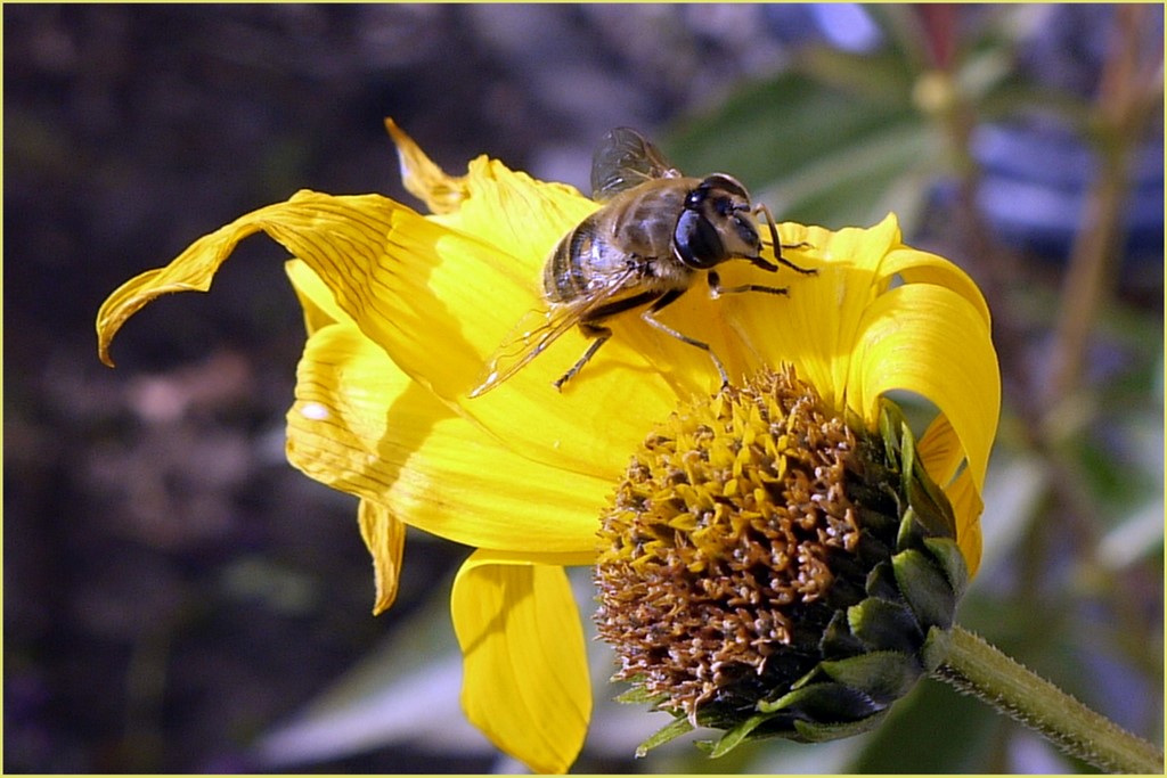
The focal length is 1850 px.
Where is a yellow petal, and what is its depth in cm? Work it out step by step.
Position in the image: (465, 326)
Opposite edges: (290, 203), (633, 444)
Span in the image = sqrt((633 - 290)**2 + (444 - 203)**2) = 419 px
Actual span ~ 2.5 cm
Depth = focal length * actual span / span in the image = 1850 * 2.5 / 419 = 11.0 cm
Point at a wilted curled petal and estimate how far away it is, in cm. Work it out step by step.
Position in the image: (219, 253)
Opposite edges: (97, 319), (384, 197)
Span in the image = sqrt((384 - 97)**2 + (319 - 197)**2) = 312 px
Actual span ~ 1.8 cm
Depth = focal length * actual span / span in the image = 1850 * 1.8 / 312 = 10.7 cm
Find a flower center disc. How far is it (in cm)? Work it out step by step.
Position in the image: (728, 546)
Opposite edges: (669, 707), (791, 371)
Span in the image = sqrt((791 - 669)**2 + (707 - 371)**2) = 357 px
Actual span ~ 2.0 cm
Depth = focal length * actual span / span in the image = 1850 * 2.0 / 357 = 10.4 cm
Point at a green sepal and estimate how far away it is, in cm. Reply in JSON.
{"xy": [824, 702], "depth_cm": 10.0}
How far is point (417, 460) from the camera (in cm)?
11.1
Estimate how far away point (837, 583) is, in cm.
10.1
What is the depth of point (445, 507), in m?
0.109
